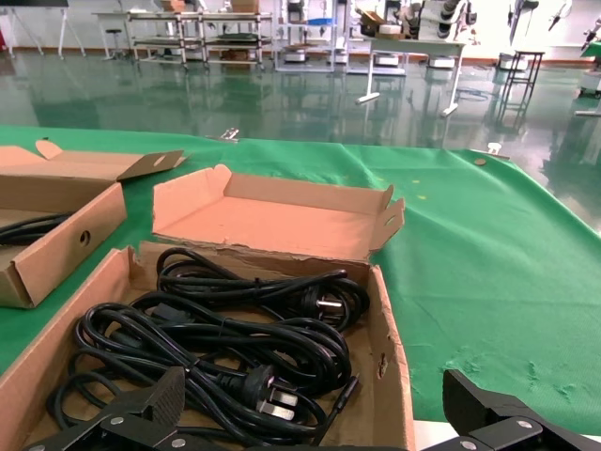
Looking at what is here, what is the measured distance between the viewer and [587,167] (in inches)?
92.94

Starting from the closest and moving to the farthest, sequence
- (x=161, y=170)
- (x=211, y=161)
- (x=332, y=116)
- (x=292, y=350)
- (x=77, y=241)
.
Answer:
(x=292, y=350) < (x=77, y=241) < (x=161, y=170) < (x=211, y=161) < (x=332, y=116)

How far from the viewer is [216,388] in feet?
0.770

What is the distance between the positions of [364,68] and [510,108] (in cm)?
188.1

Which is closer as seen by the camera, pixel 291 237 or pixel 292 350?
pixel 292 350

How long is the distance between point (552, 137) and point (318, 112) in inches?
74.16

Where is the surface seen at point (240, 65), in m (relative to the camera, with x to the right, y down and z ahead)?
(-0.844, -2.224, 5.029)

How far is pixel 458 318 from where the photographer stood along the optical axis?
1.082 ft

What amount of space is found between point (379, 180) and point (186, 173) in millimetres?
313

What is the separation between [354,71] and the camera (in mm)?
4494

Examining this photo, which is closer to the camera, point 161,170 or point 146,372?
point 146,372

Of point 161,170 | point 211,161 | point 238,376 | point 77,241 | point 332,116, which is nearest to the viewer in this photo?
point 238,376

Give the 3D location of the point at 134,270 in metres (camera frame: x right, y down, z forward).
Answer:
(-0.165, 0.042, 0.362)

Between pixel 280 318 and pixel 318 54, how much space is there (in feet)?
16.808

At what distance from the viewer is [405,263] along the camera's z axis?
398 millimetres

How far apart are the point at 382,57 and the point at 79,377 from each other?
4853 mm

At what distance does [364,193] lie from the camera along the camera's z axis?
49.2 centimetres

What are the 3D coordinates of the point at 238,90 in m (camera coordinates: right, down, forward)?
(-0.680, -1.466, 3.937)

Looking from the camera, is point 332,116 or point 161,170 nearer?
point 161,170

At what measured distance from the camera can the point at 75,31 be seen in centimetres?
507.5

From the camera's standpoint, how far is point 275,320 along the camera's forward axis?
31.9 cm

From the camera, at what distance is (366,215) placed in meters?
0.478

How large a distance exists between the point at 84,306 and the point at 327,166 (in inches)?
17.00
